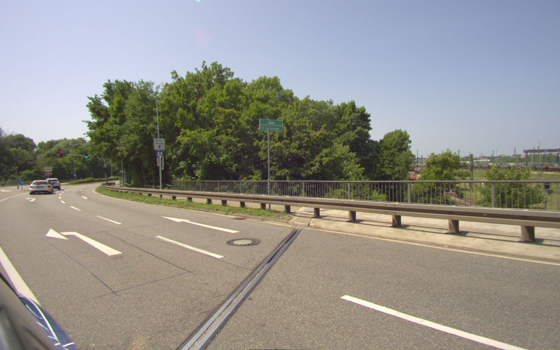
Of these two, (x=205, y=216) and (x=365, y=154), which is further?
(x=365, y=154)

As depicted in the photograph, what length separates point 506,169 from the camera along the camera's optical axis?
2062cm

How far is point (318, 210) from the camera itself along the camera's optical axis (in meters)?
11.1

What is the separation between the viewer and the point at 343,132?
55475 mm

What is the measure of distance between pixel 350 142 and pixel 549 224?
157ft

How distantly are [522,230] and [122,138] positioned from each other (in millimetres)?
28405

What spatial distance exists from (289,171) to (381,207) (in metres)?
10.6

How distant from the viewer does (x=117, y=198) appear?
77.7 feet

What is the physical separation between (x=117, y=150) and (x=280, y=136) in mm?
19036

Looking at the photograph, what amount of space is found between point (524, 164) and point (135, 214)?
2440 centimetres

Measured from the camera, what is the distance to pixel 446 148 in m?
37.7

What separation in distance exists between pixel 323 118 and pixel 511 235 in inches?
2057

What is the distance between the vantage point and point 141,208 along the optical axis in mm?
15001

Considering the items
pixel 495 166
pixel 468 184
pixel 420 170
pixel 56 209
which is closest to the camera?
pixel 468 184

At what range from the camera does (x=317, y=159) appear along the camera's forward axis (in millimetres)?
21361

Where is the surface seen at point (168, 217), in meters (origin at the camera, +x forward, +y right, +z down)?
(11.56, -4.27, 1.68)

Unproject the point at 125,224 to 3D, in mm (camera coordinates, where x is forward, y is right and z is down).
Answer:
(9954, -5127, 1663)

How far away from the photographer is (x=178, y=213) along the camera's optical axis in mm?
12734

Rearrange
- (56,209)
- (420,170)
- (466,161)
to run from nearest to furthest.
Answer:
(56,209)
(466,161)
(420,170)

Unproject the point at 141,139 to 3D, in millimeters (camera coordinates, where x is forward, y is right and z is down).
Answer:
(27910, -12826, -3214)

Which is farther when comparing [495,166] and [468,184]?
[495,166]

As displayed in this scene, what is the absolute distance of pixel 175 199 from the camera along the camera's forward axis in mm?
17141

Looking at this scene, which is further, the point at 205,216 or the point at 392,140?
the point at 392,140
